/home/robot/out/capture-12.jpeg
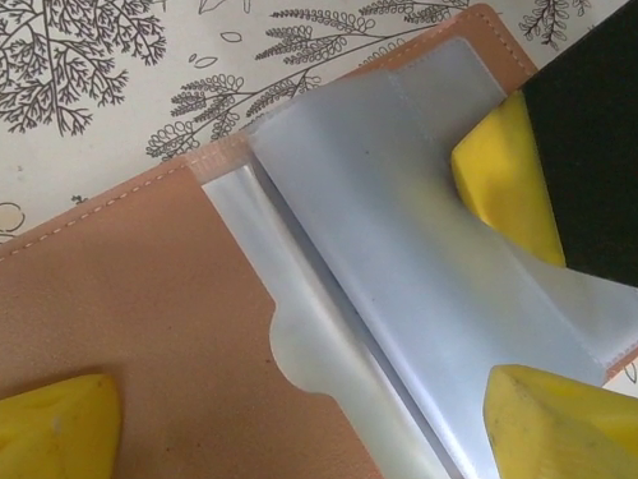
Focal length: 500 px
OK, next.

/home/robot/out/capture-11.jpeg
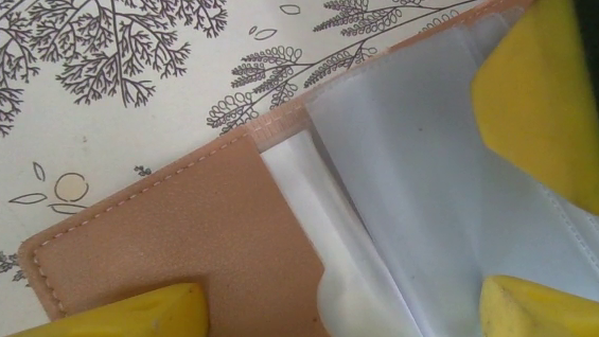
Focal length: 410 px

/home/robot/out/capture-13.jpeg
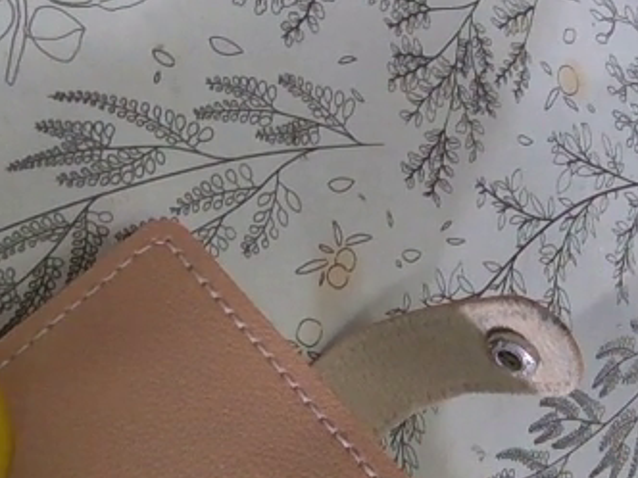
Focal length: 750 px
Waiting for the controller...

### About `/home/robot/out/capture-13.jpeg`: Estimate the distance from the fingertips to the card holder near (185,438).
about 30 millimetres

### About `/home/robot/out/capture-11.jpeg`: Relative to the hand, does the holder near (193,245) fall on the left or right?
left

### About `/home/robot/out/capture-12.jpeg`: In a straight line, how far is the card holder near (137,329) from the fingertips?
about 39 millimetres

